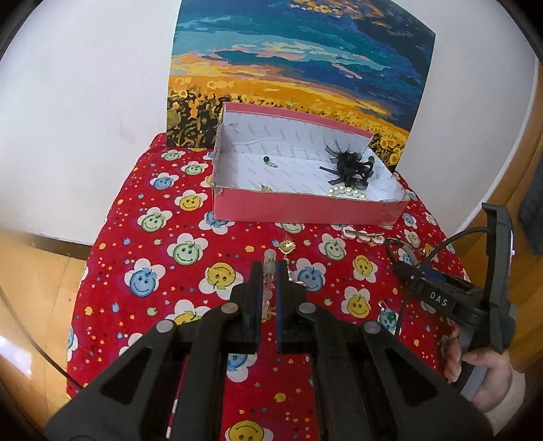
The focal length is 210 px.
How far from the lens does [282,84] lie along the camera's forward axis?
0.287 meters

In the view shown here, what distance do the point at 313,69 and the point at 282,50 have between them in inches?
2.33

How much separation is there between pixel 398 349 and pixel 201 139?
1.206ft

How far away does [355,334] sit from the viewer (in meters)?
0.066

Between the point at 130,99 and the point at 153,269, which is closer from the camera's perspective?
the point at 153,269

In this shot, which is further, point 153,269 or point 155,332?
point 153,269

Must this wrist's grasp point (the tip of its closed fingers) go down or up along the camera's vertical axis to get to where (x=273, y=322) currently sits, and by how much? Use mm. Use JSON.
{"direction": "down", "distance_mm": 56}

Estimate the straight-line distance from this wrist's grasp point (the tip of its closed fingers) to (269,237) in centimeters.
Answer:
9.7

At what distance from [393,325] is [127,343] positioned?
0.832 ft

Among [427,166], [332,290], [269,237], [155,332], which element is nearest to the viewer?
[155,332]

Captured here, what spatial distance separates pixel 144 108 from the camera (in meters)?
0.314

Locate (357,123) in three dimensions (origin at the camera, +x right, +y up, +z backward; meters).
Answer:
(0.170, 0.177, -0.342)

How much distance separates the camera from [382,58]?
25.6 centimetres

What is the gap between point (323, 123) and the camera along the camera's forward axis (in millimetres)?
317

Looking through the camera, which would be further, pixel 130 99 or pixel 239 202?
pixel 130 99

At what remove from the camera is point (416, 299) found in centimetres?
19.7

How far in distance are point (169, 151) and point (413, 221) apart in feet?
1.468

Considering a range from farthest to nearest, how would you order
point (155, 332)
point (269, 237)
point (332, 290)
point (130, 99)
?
point (130, 99) > point (269, 237) > point (332, 290) > point (155, 332)

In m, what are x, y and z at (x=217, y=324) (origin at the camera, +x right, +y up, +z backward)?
(-0.019, -0.040, -0.069)

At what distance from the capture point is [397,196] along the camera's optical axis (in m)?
0.291

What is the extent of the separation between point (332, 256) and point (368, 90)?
308 millimetres

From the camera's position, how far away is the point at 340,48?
0.248 metres

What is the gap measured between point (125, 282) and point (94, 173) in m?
0.418

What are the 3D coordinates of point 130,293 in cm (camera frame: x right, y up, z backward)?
(-12.2, -6.9, -14.7)

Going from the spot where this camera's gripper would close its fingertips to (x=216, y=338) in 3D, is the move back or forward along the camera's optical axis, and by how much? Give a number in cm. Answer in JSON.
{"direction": "back", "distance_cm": 6.9}

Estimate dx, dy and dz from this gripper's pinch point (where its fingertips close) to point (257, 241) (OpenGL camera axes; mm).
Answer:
(-11, 8, -89)

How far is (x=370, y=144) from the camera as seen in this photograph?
14.72 inches
